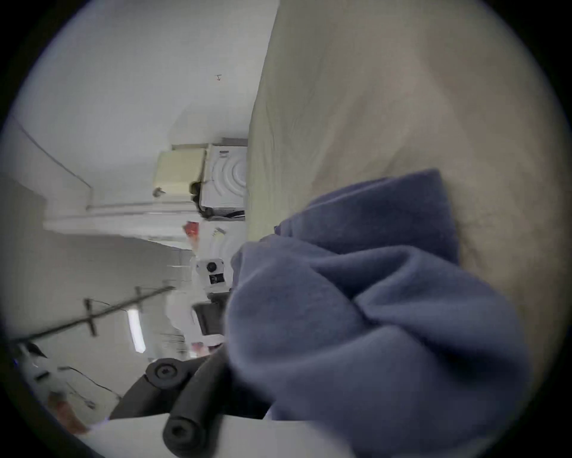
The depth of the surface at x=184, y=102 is 2.7 feet.
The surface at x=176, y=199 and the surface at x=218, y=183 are 4.0 feet apart.
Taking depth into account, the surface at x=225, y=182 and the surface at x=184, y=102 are 2.3 feet apart.
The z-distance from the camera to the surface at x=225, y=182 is 3.9 feet.
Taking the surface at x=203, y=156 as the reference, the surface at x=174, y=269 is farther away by 4.8 feet.
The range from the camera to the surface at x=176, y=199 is 6.3 feet.
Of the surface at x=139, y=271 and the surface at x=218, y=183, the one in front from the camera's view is the surface at x=218, y=183.
